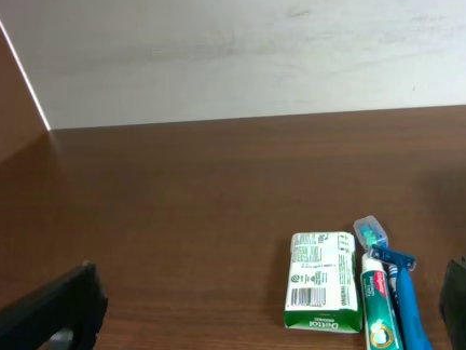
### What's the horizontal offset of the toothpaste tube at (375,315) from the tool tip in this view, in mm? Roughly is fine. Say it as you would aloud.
right by seventy-three millimetres

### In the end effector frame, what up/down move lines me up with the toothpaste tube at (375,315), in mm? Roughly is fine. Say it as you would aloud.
down by one hundred forty-one millimetres

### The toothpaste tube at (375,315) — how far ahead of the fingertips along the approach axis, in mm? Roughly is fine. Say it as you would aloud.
one hundred four millimetres

